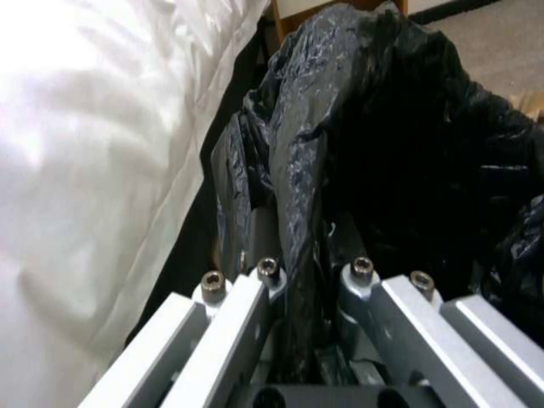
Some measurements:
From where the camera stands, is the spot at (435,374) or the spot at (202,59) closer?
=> the spot at (435,374)
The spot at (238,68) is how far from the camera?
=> 724 millimetres
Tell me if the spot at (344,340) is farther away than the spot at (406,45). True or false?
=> false
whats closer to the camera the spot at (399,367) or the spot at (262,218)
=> the spot at (399,367)
